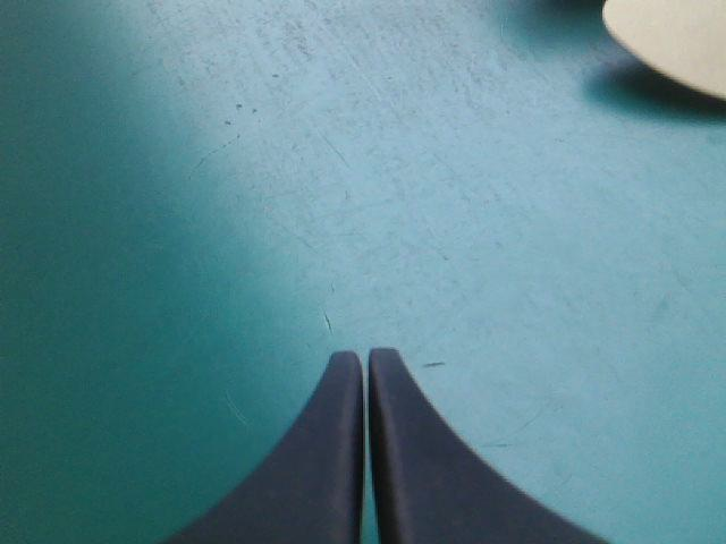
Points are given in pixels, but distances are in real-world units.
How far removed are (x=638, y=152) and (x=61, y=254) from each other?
0.965ft

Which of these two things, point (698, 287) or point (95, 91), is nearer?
point (698, 287)

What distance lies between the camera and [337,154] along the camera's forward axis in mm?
301

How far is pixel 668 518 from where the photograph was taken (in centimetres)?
20.5

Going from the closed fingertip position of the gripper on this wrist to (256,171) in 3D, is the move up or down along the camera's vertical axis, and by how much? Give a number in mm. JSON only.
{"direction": "up", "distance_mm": 70}

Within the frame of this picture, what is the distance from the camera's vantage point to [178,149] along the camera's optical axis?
12.33 inches

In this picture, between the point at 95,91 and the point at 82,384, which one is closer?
the point at 82,384

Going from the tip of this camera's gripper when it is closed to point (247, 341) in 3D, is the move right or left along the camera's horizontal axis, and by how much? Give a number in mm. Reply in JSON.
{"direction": "left", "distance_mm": 52}

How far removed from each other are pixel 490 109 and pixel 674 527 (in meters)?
0.208

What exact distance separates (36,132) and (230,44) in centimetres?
12.4

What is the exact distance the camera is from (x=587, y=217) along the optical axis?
0.269m

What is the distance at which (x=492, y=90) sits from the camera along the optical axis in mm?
313

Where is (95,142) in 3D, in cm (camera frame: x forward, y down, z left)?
(32.1, -5.8, 14.9)

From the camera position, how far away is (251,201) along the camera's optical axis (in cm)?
29.1

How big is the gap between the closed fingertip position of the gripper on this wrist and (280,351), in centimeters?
13.6

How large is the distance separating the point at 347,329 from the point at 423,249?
5.3 cm

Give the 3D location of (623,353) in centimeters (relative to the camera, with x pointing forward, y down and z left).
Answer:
(23.6, 4.6, -11.0)

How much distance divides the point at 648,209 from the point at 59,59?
35.3cm

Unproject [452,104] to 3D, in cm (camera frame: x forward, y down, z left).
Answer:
(31.1, -7.7, -5.2)

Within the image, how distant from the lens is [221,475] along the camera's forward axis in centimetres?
22.7

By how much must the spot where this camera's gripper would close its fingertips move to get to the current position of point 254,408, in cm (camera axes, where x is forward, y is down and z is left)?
(11.8, 3.8, 4.6)

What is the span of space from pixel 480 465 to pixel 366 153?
238mm

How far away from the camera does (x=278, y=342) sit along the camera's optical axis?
0.252 metres

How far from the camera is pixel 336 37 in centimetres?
34.6

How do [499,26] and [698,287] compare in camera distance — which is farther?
[499,26]
